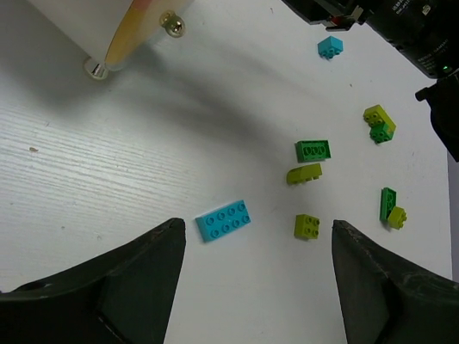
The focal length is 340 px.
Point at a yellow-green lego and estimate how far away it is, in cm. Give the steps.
Position in the image: (305, 173)
Opposite edges: (286, 178), (320, 170)
Apparent size = sqrt((320 - 286)^2 + (178 - 170)^2) = 35 px
Actual size ≈ 5.3 cm
Depth = focal length * actual size / apparent size = 340 * 5.3 / 35 = 51.5 cm
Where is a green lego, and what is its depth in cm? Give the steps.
Position in the image: (307, 224)
Opposite edges: (295, 225), (318, 228)
Apparent size = sqrt((318 - 295)^2 + (228 - 225)^2) = 23 px
Actual size ≈ 3.5 cm
Depth = focal length * actual size / apparent size = 340 * 3.5 / 23 = 51.7 cm
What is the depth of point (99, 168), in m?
0.357
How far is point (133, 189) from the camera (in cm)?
37.5
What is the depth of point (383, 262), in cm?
9.3
